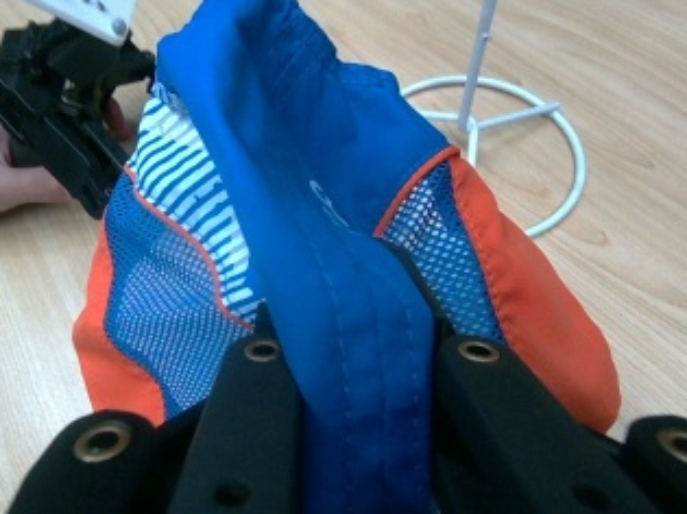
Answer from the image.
cap visible? Return JSON. Answer: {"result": true}
Can you measure pixel (476, 310) to pixel (502, 386)? (Unit: cm) Return JSON. Answer: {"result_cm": 5.3}
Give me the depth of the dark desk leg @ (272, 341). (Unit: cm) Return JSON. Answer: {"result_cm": null}
